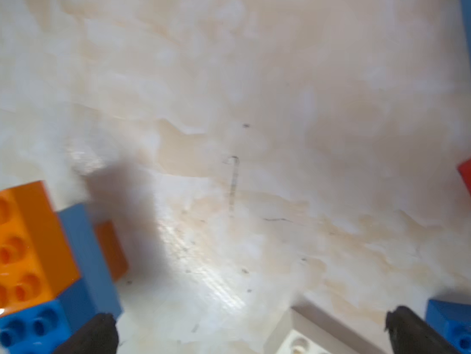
> To move the orange brick seen at (7, 231) off the picture by the shortest route, should it be slid right or left?
left
> Should the camera swing right or left to carry the orange brick seen at (7, 231) away from the centre of the view?
right
